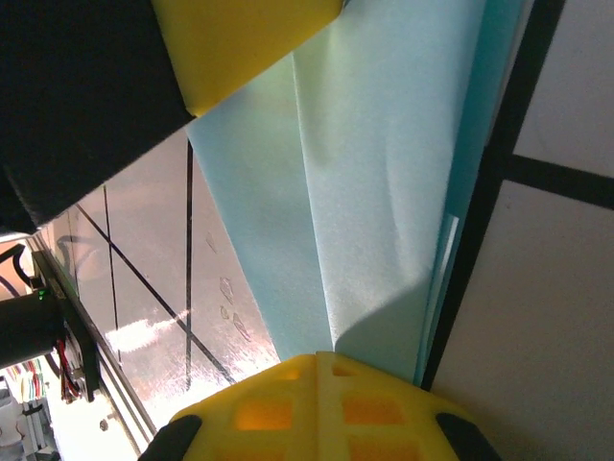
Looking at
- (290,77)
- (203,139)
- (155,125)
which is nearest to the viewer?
(155,125)

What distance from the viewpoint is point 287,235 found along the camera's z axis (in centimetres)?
10.0

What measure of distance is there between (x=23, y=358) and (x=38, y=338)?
0.075 feet

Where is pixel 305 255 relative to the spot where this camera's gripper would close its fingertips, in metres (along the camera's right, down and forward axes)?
(-0.002, -0.029, 0.003)

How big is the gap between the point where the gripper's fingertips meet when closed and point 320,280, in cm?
2.3

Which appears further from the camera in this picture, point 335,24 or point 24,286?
point 24,286

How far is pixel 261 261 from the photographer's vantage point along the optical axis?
111mm

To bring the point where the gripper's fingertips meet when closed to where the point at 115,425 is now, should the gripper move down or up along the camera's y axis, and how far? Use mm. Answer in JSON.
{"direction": "down", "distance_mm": 125}

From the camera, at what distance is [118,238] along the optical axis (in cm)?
21.1

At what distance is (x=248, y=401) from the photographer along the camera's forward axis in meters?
0.071

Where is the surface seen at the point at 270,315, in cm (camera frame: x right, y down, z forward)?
(-1.1, 2.4, 11.4)

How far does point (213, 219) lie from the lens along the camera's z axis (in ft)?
0.424

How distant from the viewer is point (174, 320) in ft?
0.570

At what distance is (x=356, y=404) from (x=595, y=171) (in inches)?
2.13

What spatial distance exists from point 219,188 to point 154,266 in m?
0.079

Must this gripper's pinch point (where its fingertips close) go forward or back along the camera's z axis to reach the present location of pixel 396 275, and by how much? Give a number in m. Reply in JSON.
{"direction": "back", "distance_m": 0.019}

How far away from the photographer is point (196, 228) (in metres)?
0.139

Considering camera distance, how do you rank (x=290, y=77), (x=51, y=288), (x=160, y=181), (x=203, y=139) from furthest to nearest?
(x=51, y=288)
(x=160, y=181)
(x=203, y=139)
(x=290, y=77)

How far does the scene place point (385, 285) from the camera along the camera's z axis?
0.077 metres

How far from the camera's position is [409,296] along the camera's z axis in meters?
0.073

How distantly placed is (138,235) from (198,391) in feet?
0.262

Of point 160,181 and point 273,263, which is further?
point 160,181

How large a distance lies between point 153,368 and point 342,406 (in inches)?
6.92

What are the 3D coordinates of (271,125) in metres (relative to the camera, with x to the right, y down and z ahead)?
(-0.009, -0.028, 0.096)

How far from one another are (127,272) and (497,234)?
7.92 inches

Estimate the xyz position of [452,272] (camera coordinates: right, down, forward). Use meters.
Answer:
(0.026, 0.007, 0.069)
